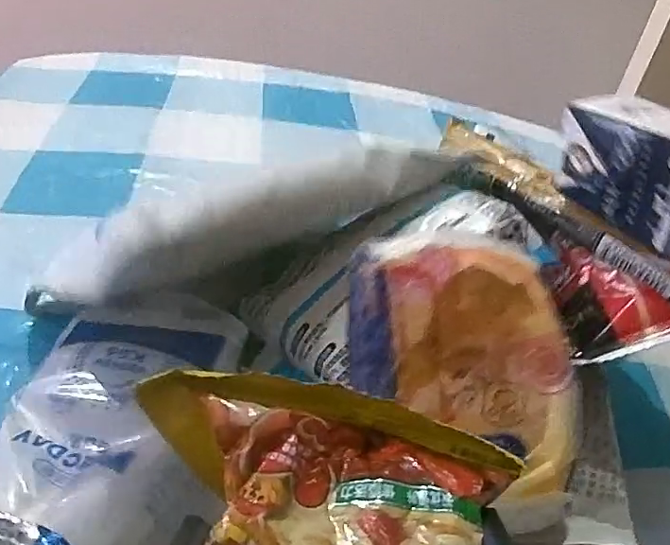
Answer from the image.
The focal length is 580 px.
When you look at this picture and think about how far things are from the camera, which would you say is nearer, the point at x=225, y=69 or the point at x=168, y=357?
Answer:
The point at x=168, y=357
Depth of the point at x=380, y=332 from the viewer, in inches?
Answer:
Around 5.4 inches
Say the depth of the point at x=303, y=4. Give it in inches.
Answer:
Around 49.6 inches
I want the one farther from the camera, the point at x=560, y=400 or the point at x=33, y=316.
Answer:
The point at x=33, y=316
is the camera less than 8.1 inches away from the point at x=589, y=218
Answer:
Yes
